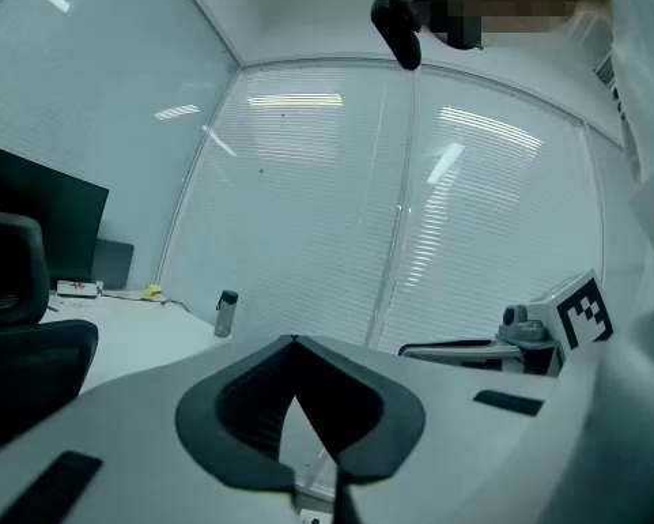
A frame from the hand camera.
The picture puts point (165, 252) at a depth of 979 millimeters.
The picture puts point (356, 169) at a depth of 860 millimeters.
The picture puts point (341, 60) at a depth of 901 millimeters.
